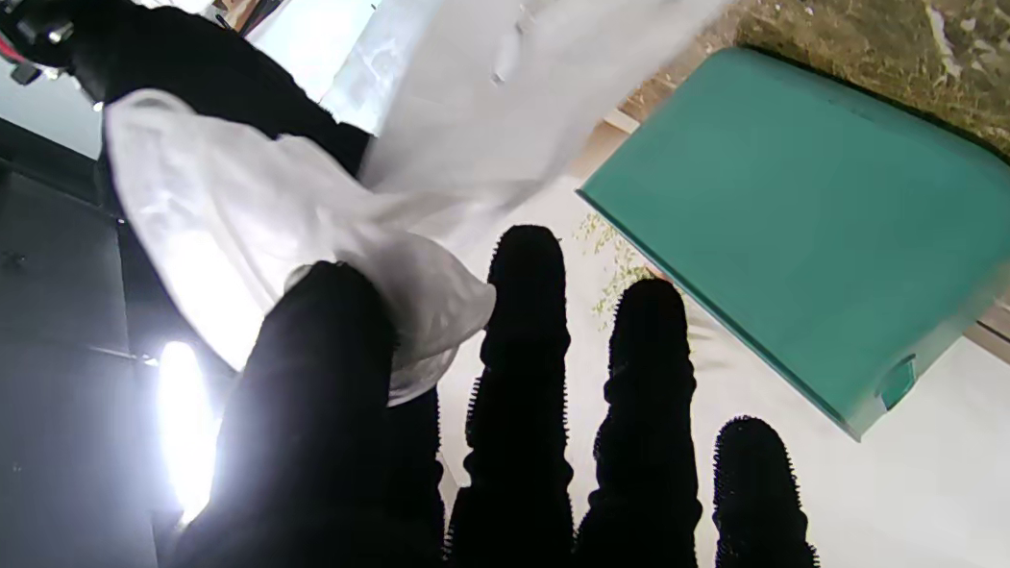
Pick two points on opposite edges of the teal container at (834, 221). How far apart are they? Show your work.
Real size ≈ 14.2 cm
Edge pixels: (720, 320), (905, 111)
Apparent size = √((905 − 720)² + (320 − 111)²) = 279 px
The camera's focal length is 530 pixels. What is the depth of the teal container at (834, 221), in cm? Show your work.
Depth = focal length × real size / apparent size = 530 × 14.2 / 279 = 27.0 cm
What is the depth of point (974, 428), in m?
0.488
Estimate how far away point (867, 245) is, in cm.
26.6
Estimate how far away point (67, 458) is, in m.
2.501
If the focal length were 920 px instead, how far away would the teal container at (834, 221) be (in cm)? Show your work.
Depth = focal length × real size / apparent size = 920 × 14.2 / 279 = 46.8 cm
